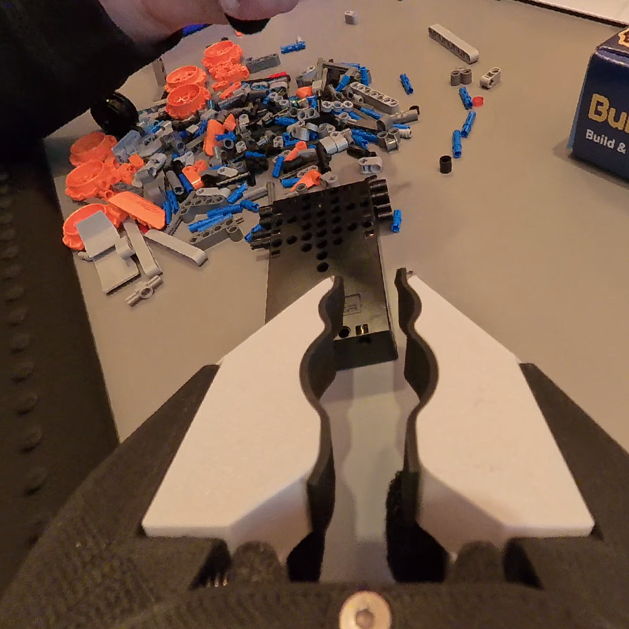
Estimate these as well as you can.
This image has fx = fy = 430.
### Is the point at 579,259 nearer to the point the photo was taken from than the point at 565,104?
Yep

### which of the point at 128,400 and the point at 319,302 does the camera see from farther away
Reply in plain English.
The point at 128,400, by depth.

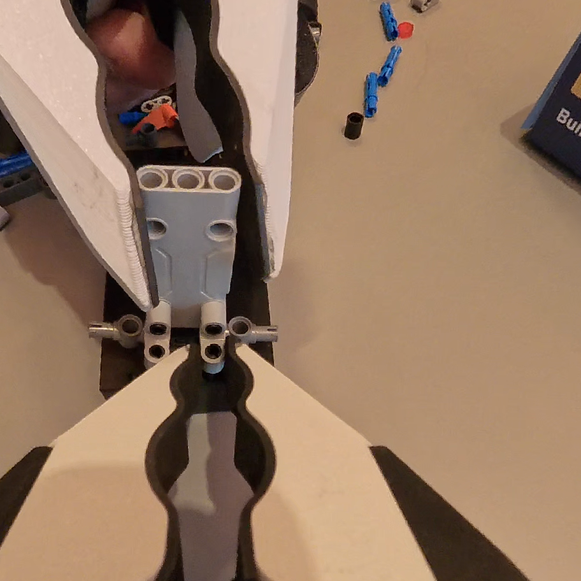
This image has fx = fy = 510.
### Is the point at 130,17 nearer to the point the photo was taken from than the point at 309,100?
Yep

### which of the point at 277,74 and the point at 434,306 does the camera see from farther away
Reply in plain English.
The point at 434,306, by depth.

